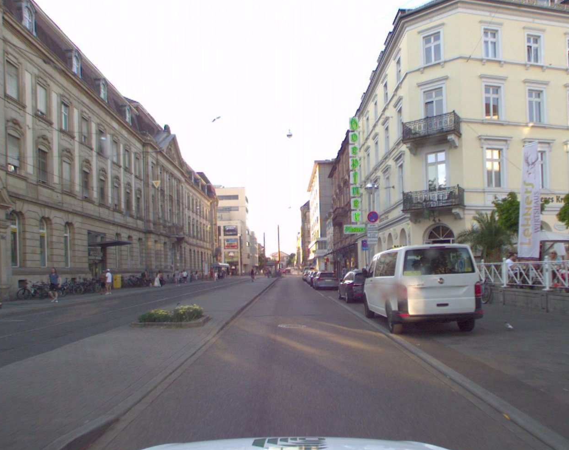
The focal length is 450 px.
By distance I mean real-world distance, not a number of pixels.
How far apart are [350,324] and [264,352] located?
4.26 metres

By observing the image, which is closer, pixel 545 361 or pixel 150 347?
pixel 545 361

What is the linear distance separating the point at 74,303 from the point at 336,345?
56.6 ft

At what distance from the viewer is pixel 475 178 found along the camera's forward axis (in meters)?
24.5

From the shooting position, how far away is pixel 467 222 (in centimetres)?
2408

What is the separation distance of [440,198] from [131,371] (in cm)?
2091

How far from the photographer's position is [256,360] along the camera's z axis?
710cm

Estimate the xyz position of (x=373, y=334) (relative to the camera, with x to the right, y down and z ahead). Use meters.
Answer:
(1.97, 2.40, 9.68)

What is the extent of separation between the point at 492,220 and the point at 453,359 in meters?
16.6

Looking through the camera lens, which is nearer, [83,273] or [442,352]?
[442,352]

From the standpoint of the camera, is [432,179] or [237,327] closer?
[237,327]

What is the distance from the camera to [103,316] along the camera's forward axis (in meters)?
14.3

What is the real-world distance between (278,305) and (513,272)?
28.7 ft

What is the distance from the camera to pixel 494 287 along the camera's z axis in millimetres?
15527

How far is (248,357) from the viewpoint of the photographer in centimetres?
736

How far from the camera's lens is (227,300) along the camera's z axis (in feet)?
62.2

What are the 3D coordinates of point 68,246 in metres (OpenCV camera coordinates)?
(-17.13, 1.77, 35.28)

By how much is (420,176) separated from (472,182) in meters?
2.82

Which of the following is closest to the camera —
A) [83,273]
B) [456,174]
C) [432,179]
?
[456,174]

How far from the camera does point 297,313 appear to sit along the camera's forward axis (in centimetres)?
1470

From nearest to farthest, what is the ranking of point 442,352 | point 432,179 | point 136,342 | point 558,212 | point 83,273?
point 442,352, point 136,342, point 558,212, point 432,179, point 83,273

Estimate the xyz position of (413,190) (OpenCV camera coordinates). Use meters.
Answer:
(7.40, -1.88, 25.96)

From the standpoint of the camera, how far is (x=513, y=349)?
287 inches
